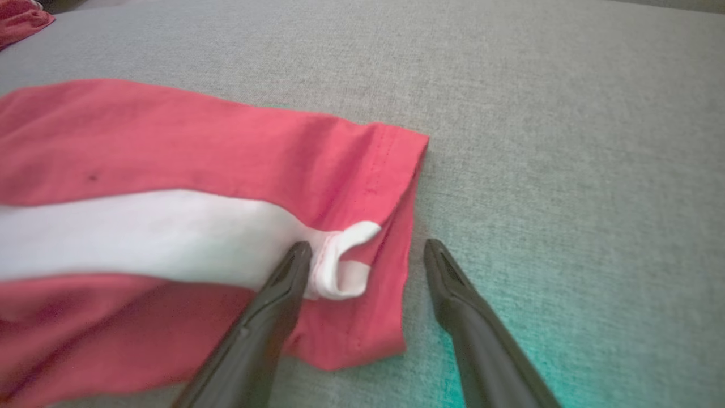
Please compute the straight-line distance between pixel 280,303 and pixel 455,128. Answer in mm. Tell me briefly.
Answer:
It comes to 109 mm.
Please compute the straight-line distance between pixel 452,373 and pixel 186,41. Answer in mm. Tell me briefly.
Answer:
It comes to 274 mm.
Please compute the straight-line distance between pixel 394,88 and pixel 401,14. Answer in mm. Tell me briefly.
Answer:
It comes to 90 mm.
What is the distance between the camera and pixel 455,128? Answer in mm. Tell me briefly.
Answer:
131 mm or so.
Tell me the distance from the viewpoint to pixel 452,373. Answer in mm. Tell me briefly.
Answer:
The camera is 87 mm from pixel 452,373.
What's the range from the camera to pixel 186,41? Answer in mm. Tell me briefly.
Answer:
Close to 205 mm.
